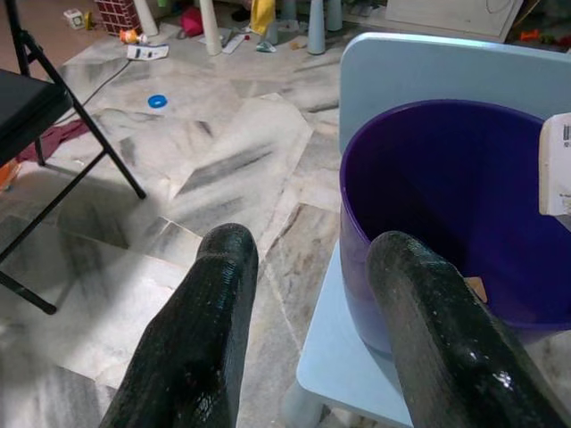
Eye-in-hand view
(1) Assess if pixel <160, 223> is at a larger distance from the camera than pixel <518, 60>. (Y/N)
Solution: Y
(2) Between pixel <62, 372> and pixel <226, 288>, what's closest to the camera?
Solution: pixel <226, 288>
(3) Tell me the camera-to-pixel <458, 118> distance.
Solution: 43.1 cm
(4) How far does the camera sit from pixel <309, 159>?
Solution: 121.7 cm
